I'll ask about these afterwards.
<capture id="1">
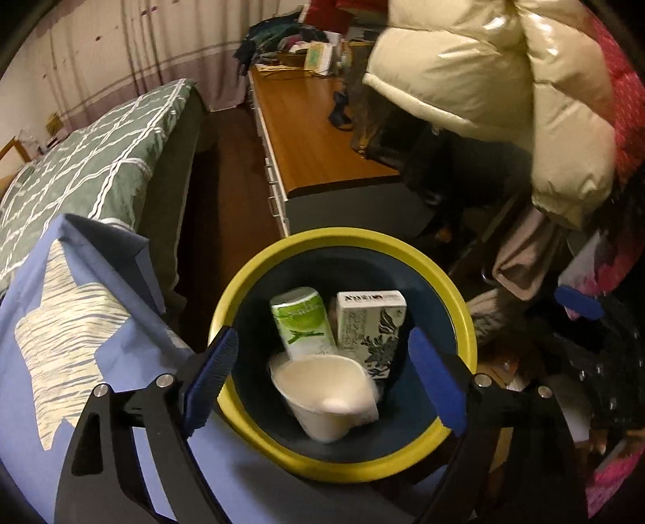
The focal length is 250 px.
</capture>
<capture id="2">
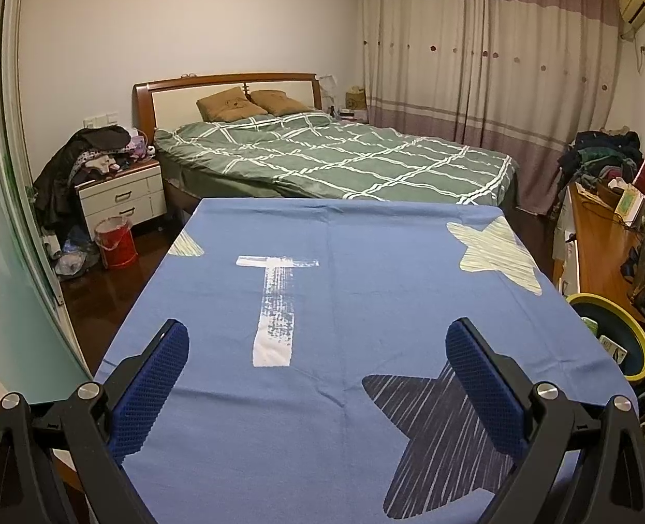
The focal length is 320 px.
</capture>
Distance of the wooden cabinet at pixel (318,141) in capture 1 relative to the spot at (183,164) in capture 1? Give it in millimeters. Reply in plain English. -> distance from the spot at (183,164) in capture 1 to the wooden cabinet at pixel (318,141) in capture 1 is roughly 833 millimetres
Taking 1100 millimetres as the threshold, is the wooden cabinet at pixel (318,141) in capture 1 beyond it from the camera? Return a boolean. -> False
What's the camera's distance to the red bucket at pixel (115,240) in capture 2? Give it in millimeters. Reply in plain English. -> The red bucket at pixel (115,240) in capture 2 has a depth from the camera of 1563 millimetres.
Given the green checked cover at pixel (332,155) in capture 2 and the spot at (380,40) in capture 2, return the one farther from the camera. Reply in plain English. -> Depth comparison of the green checked cover at pixel (332,155) in capture 2 and the spot at (380,40) in capture 2: the farther is the spot at (380,40) in capture 2.
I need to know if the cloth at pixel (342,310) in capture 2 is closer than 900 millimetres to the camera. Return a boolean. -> True
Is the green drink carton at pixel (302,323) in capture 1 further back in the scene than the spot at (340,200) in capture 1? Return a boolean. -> False
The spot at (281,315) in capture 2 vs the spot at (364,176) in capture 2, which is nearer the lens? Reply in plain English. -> The spot at (281,315) in capture 2 and the spot at (364,176) in capture 2 differ in depth, and the closer of them is the spot at (281,315) in capture 2.
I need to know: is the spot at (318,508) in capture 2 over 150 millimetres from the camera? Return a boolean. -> True
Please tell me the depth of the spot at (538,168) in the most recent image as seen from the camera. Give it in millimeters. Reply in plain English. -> From the lens, the spot at (538,168) in the most recent image is about 2441 millimetres away.
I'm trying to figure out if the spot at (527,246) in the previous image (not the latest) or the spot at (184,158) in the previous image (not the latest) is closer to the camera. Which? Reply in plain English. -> Comparing the spot at (527,246) in the previous image (not the latest) with the spot at (184,158) in the previous image (not the latest), the nearer to the camera is the spot at (527,246) in the previous image (not the latest).
